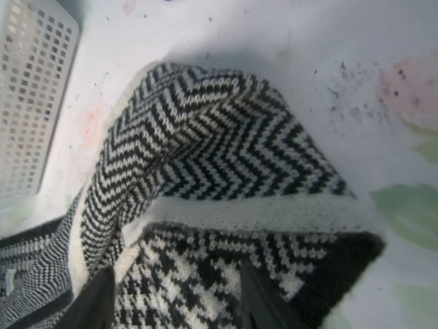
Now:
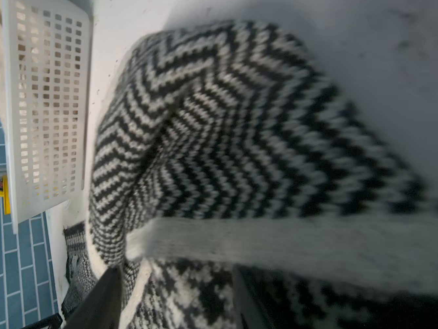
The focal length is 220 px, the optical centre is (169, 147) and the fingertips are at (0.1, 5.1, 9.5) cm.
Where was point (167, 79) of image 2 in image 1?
[193, 100]
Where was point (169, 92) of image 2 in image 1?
[192, 110]
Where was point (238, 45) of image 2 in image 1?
[245, 88]
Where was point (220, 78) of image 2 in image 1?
[223, 107]
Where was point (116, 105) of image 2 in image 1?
[141, 113]
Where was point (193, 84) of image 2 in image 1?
[206, 108]
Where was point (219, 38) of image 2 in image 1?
[233, 81]
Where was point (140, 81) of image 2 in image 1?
[170, 98]
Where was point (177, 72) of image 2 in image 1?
[202, 97]
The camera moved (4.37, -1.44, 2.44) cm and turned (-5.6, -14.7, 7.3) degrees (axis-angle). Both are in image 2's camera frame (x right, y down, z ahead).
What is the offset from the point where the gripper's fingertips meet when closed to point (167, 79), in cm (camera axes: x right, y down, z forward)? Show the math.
Match in image 1: (193, 100)
Lens distortion: small
Corrected for the turn = (193, 100) rotated by (5.6, 14.7, -7.3) degrees = (246, 66)
Disparity in x = 246 - 167 = 79 px
Pixels from centre = 246 - 169 = 77 px
Depth = (focal length * move right - pixels from centre * move ahead) / disparity = (220 * 4.37 - 77 * 2.44) / 79 = (961.4 - 187.88) / 79 = 773.52 / 79 = 9.8 cm
Right of the camera ~ -0.1 cm
Down from the camera ~ -2.8 cm
Offset = (right, down, depth) - fingertips = (-0.1, -2.8, 9.8) - (0.1, 5.1, 9.5) = (-0.2, -7.9, 0.3) cm
Between the fingers? no
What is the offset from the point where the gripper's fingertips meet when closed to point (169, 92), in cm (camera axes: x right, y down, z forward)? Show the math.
Match in image 1: (192, 110)
Lens distortion: small
Corrected for the turn = (192, 110) rotated by (5.6, 14.7, -7.3) degrees = (246, 78)
Disparity in x = 246 - 169 = 77 px
Pixels from centre = 246 - 169 = 77 px
Depth = (focal length * move right - pixels from centre * move ahead) / disparity = (220 * 4.37 - 77 * 2.44) / 77 = (961.4 - 187.88) / 77 = 773.52 / 77 = 10.0 cm
Right of the camera ~ 0.0 cm
Down from the camera ~ -2.3 cm
Offset = (right, down, depth) - fingertips = (0.0, -2.3, 10.0) - (0.1, 5.1, 9.5) = (-0.1, -7.4, 0.5) cm
Between the fingers? no
